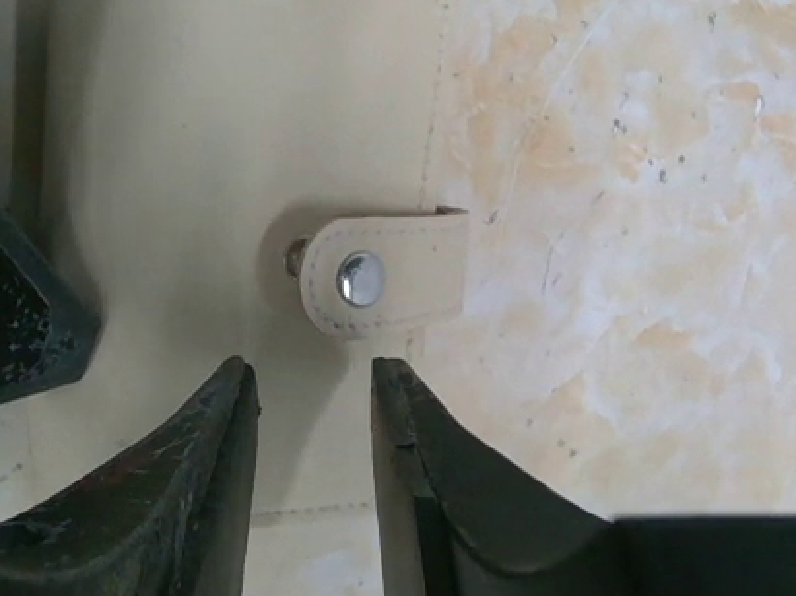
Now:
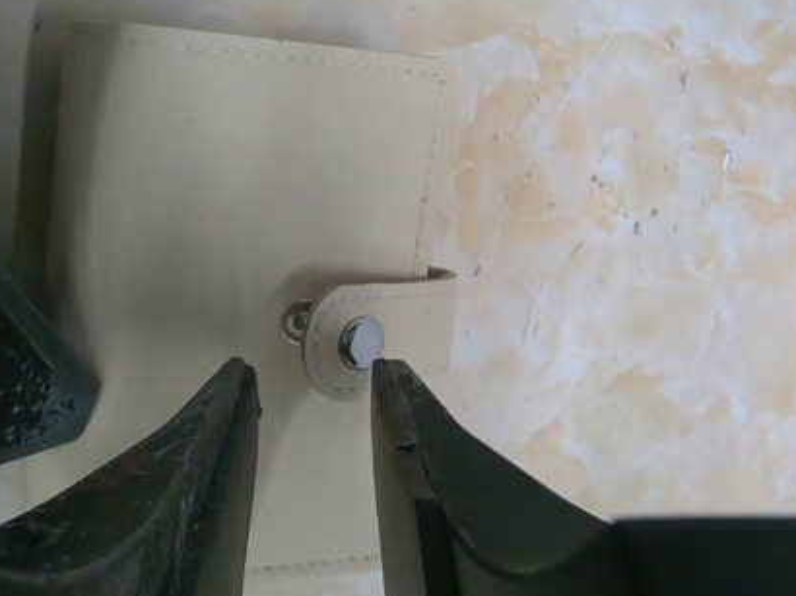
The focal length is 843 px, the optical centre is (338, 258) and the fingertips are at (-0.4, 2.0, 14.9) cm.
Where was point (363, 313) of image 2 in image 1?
[363, 248]
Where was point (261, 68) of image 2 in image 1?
out of view
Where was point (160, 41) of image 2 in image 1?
out of view
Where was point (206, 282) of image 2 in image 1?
[204, 217]
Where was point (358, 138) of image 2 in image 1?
[360, 68]
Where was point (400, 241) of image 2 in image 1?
[406, 174]
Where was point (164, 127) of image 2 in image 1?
[153, 53]
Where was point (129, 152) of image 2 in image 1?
[120, 81]
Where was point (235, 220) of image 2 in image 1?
[231, 151]
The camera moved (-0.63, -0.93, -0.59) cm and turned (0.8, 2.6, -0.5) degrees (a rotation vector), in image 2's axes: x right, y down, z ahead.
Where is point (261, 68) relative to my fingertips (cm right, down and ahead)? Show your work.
In image 1: out of view, so can't triangulate
Depth ≈ 14.6 cm
Right of the camera = (x - centre x) × depth / focal length = (261 - 338) × 14.6 / 843 = -1.3 cm
Down from the camera = (y - centre y) × depth / focal length = (68 - 258) × 14.6 / 843 = -3.3 cm
Offset = (right, down, depth) - fingertips = (-1.3, -3.3, 14.6) - (-0.4, 2.0, 14.9) = (-0.9, -5.3, -0.3) cm
Is that point where the fingertips would close? no
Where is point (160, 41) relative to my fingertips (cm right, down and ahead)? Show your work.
In image 1: out of view, so can't triangulate
Depth ≈ 13.9 cm
Right of the camera = (x - centre x) × depth / focal length = (160 - 338) × 13.9 / 843 = -2.9 cm
Down from the camera = (y - centre y) × depth / focal length = (41 - 258) × 13.9 / 843 = -3.6 cm
Offset = (right, down, depth) - fingertips = (-2.9, -3.6, 13.9) - (-0.4, 2.0, 14.9) = (-2.5, -5.6, -1.0) cm
Is that point where the fingertips would close? no
